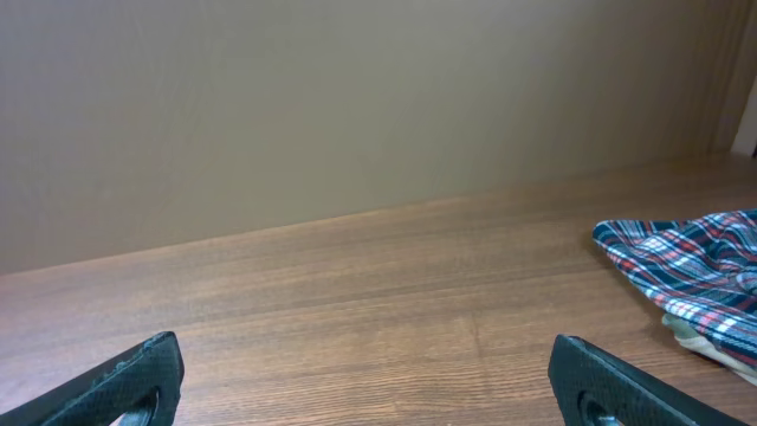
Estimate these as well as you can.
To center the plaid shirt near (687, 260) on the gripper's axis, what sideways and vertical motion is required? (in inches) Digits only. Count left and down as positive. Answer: -12.0, 5.0
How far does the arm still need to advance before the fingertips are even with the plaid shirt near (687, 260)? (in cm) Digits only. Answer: 24.8
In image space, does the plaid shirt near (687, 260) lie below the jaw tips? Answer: no
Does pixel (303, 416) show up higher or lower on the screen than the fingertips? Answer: lower
